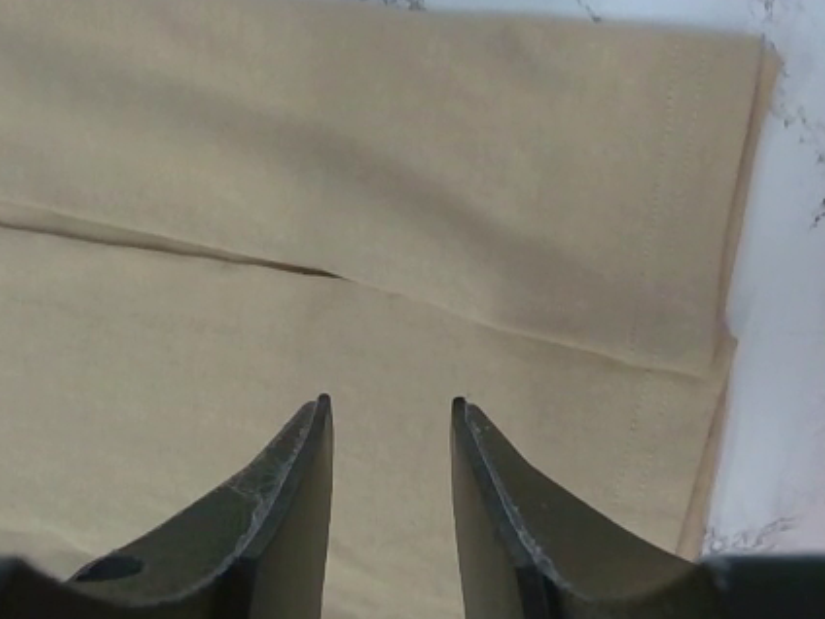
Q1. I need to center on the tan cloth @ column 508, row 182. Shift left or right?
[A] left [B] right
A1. B

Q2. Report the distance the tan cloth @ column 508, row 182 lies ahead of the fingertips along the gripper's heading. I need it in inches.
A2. 4 in

